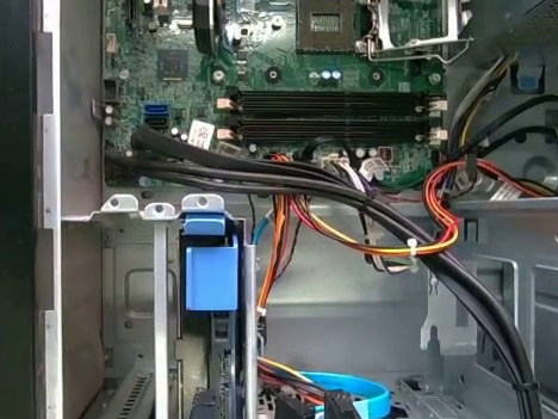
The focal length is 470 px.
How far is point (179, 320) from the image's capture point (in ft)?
0.65

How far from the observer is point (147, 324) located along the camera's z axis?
342 mm

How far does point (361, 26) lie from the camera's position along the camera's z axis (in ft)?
1.13

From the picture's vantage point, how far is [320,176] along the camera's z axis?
0.28 metres

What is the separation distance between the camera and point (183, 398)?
198mm

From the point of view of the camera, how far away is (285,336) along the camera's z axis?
356 mm

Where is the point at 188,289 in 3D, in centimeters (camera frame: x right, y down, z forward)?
(-3.7, 3.3, 19.2)

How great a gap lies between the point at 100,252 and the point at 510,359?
265mm

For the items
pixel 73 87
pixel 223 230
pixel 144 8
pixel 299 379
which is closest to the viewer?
pixel 223 230

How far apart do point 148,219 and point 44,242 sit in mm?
41

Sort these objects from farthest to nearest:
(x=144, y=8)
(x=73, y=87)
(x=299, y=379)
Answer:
(x=144, y=8) > (x=73, y=87) > (x=299, y=379)

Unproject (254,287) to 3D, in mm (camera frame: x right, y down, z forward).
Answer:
(-11, 34, 207)

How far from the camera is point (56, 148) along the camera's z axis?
179mm

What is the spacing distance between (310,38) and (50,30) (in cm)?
20.4

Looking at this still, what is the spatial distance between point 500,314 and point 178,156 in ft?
0.62

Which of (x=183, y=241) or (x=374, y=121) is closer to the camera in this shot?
(x=183, y=241)

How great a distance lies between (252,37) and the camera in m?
0.34

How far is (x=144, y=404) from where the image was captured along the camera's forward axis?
276 mm

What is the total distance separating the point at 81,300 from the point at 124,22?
19.5 centimetres

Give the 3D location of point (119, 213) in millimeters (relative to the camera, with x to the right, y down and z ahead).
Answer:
(-66, 2, 192)

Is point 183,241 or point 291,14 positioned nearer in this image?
point 183,241

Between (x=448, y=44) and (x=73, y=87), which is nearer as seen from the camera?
(x=73, y=87)

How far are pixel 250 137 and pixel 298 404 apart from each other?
204 mm
